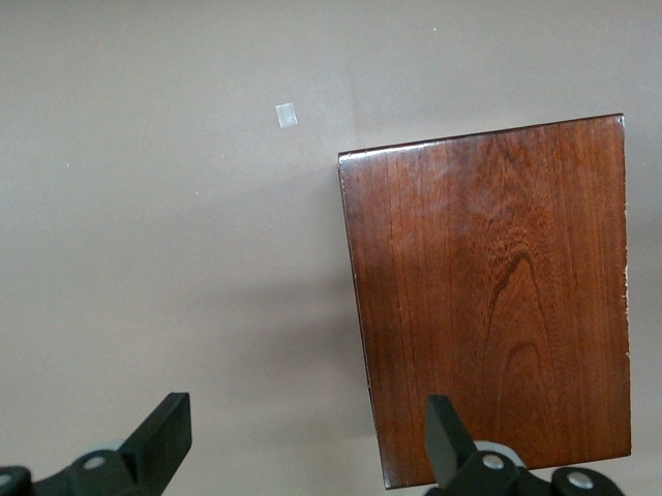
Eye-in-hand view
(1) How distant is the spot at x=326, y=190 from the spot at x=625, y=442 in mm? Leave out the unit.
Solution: 446
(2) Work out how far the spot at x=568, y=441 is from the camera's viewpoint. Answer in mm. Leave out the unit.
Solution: 404
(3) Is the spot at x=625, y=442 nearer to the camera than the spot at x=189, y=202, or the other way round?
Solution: spot at x=625, y=442
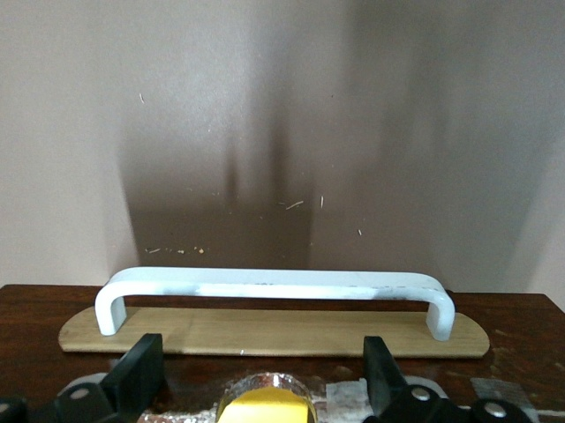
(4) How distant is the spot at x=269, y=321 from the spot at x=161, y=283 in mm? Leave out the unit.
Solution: 71
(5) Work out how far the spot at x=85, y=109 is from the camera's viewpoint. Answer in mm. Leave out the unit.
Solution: 267
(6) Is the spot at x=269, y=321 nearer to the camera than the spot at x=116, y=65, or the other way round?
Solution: spot at x=269, y=321
